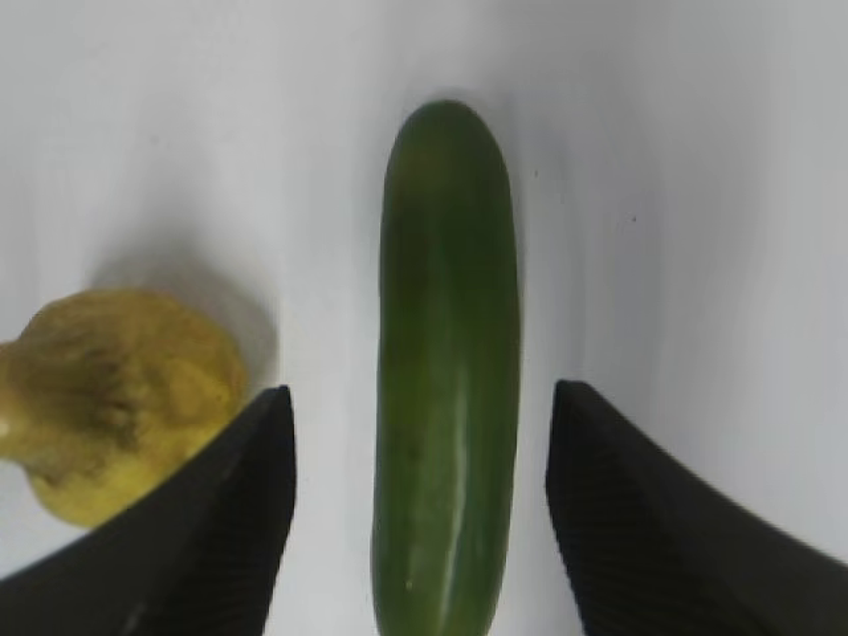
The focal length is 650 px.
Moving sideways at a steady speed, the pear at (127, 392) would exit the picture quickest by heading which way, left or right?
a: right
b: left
b: left

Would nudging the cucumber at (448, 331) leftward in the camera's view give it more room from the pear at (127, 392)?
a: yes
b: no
b: no

